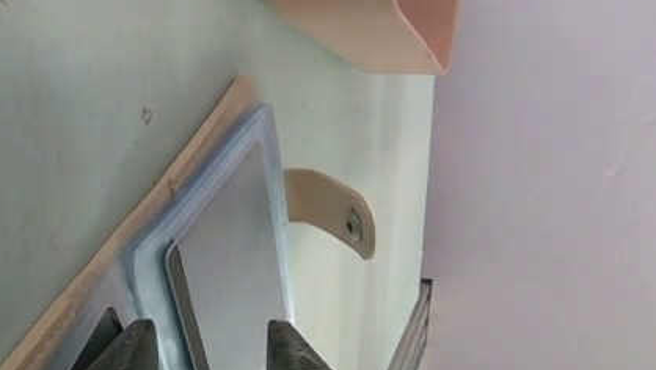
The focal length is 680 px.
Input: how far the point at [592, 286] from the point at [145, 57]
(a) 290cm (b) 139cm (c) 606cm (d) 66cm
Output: (d)
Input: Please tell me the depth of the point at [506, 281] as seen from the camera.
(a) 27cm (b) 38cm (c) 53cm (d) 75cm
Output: (d)
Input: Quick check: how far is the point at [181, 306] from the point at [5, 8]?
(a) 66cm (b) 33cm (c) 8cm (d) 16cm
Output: (c)
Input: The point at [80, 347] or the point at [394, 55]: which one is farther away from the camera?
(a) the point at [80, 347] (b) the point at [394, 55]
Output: (b)
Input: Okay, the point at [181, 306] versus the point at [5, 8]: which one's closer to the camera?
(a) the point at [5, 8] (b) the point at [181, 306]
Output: (a)
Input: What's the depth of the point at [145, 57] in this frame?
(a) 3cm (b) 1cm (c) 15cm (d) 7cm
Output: (c)
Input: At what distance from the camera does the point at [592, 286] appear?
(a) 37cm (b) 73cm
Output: (b)
